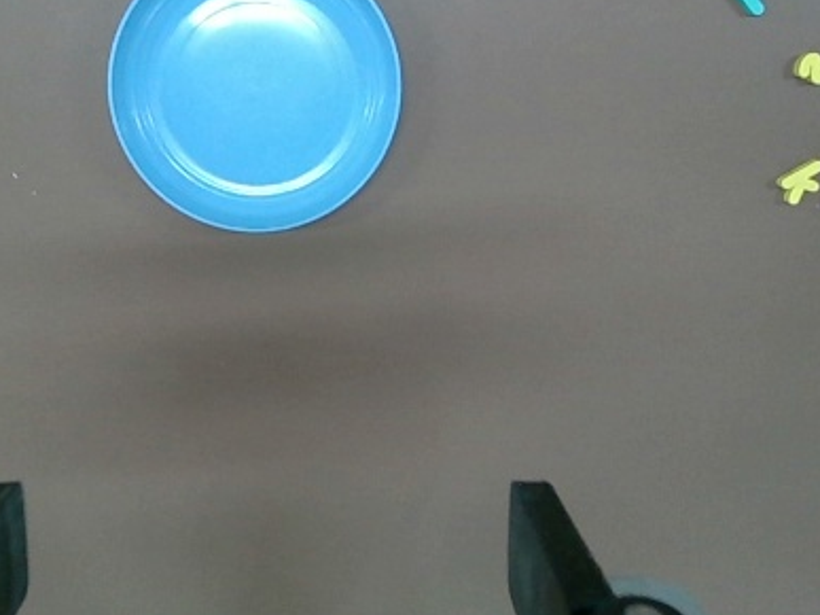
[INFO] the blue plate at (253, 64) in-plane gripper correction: left by 3.8 centimeters / up by 11.2 centimeters
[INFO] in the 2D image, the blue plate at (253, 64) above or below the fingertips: above
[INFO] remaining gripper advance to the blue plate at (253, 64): 41.5 centimeters
